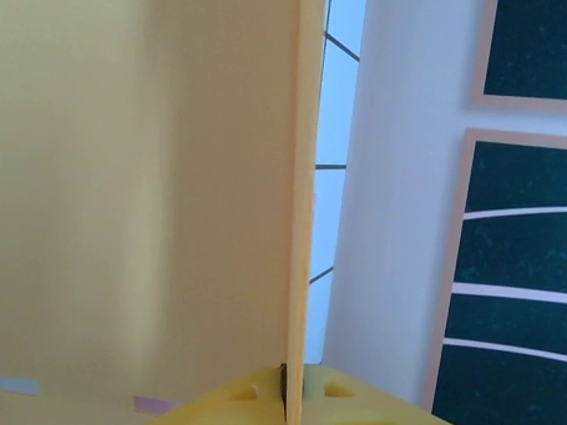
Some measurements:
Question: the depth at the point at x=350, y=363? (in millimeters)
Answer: Close to 528 millimeters.

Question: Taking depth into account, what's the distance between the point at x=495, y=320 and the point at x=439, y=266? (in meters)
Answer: About 0.073 meters.

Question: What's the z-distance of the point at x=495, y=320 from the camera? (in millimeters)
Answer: The point at x=495, y=320 sits about 472 millimeters away.

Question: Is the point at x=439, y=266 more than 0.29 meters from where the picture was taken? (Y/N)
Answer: Y.

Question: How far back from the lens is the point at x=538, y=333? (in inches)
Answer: About 18.0 inches from the camera.

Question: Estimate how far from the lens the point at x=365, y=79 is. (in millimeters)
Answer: That's 488 millimeters.

